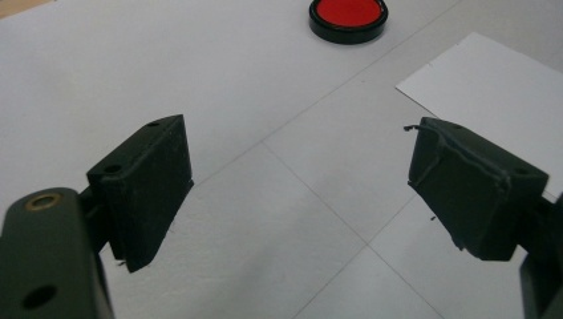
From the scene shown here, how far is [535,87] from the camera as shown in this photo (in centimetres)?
21.1

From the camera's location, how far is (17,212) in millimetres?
62

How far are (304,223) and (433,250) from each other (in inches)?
2.72

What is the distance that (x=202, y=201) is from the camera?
0.564 feet

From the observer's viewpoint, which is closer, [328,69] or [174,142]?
[174,142]

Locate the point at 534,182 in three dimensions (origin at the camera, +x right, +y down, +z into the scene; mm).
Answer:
(58, 5, 66)

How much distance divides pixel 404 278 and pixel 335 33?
0.627 ft

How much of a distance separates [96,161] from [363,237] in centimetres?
17.5

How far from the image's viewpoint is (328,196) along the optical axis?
0.171 m

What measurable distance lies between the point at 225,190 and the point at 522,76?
236mm

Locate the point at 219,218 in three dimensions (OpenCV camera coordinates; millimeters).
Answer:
(-36, 34, 166)

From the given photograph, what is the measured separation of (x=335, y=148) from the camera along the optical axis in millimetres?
189

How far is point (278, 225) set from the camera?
16.2 cm

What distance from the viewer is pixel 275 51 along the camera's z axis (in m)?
0.245

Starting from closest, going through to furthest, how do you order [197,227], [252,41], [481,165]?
[481,165] < [197,227] < [252,41]

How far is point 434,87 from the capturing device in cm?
21.5

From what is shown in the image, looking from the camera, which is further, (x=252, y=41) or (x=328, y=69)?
(x=252, y=41)
